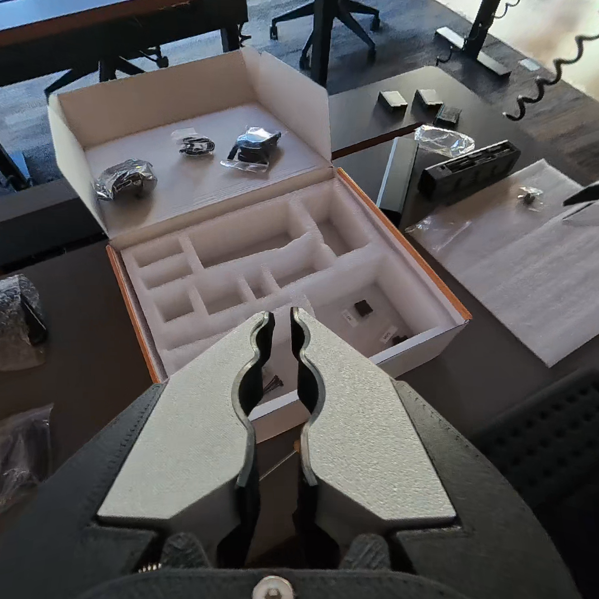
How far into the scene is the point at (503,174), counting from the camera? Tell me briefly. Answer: It's 27 in away.
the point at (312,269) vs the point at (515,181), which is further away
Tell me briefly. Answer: Probably the point at (515,181).
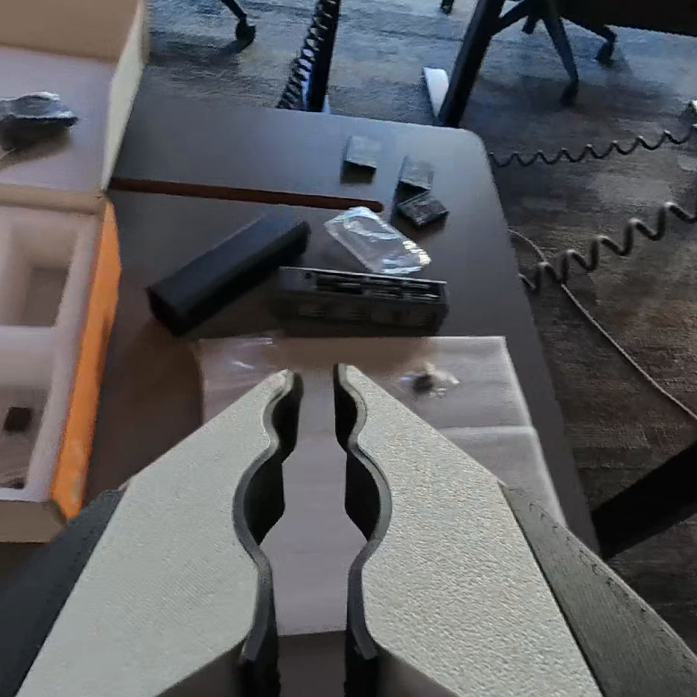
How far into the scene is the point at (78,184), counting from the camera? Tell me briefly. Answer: It's 22 in away.
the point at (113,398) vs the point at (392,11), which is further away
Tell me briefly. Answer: Probably the point at (392,11).
